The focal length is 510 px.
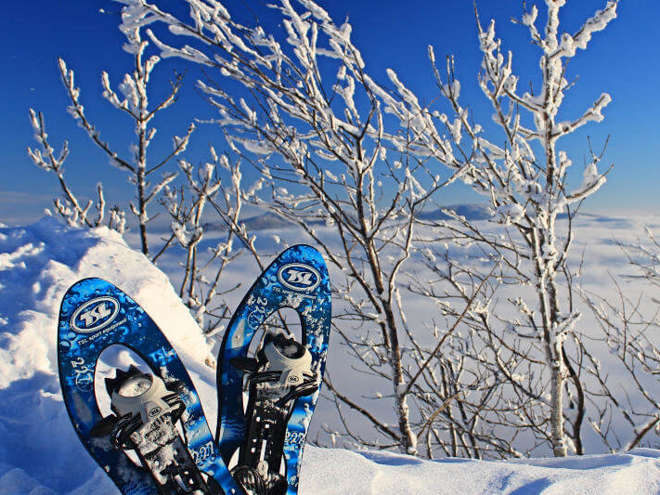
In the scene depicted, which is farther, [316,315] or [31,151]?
[31,151]

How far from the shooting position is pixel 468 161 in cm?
317

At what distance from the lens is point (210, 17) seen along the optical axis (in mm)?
3056

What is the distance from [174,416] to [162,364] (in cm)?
29

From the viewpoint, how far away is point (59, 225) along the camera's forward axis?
3837 mm

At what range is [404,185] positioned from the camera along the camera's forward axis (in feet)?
11.7

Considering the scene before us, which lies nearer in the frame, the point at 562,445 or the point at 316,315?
the point at 316,315

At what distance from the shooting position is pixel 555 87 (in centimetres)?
273

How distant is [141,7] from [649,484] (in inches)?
131

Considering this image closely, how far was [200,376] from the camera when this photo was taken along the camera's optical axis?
2998 mm

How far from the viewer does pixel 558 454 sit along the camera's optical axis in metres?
3.53

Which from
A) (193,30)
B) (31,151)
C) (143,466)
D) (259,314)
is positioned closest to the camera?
(143,466)

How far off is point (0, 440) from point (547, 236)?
2.80 m

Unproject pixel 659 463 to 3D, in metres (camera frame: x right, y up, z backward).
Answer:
(1.48, -0.98, -2.06)

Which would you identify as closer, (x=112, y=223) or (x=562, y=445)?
(x=562, y=445)

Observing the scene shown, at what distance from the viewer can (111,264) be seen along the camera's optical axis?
352 centimetres

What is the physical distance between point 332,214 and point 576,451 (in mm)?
2891

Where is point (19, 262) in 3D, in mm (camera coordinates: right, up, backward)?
(-1751, -83, -3284)

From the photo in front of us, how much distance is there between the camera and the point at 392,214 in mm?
3607

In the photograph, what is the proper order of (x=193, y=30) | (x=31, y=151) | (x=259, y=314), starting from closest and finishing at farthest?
(x=259, y=314) < (x=193, y=30) < (x=31, y=151)

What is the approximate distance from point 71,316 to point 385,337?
7.27 ft

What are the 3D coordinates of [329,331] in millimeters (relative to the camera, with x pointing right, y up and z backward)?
(13, -399, -2461)

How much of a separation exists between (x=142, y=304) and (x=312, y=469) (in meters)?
1.57
